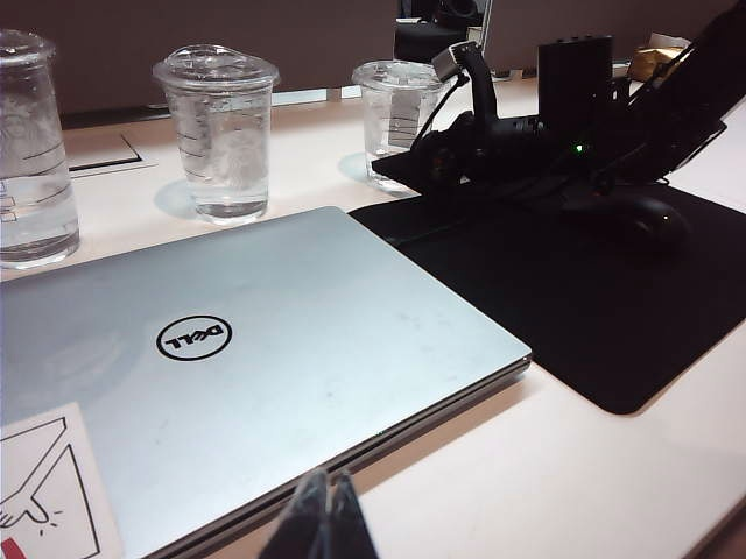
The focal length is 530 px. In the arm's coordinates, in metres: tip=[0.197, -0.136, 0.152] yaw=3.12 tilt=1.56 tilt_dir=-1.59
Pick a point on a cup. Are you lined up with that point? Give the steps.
Cup: pixel (216, 86)
Going straight down, the gripper lands: below the picture
Error right in the picture ≈ -0.119 m
Error up in the picture ≈ 0.349 m
Picture right, in the arm's axes = (cos(yaw), sin(yaw)) = (cos(3.12), sin(3.12)) = (-1.000, 0.022)
Picture up, in the arm's axes = (-sin(yaw), cos(yaw)) = (-0.022, -1.000)
Move = error right × picture right + error up × picture up = -0.119 × (-1.000, 0.022) + 0.349 × (-0.022, -1.000) = (0.111, -0.352) m
New position = tip + move = (0.197, -0.136) + (0.111, -0.352) = (0.308, -0.488) m
Length of the move = √(0.111² + (-0.352)²) = 0.369 m
Lined up (within 0.02 m)? 0.369 ≥ 0.02, so no
